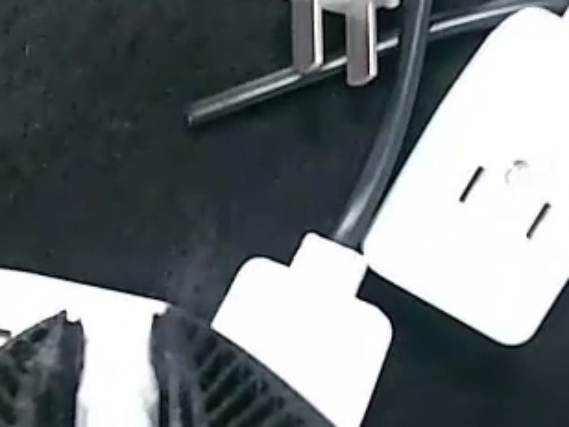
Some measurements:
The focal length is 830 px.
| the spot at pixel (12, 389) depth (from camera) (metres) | 0.113 |
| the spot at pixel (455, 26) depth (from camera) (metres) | 0.160 |
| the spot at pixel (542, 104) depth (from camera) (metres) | 0.138 |
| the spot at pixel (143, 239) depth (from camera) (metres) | 0.168 |
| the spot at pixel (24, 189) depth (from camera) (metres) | 0.169 |
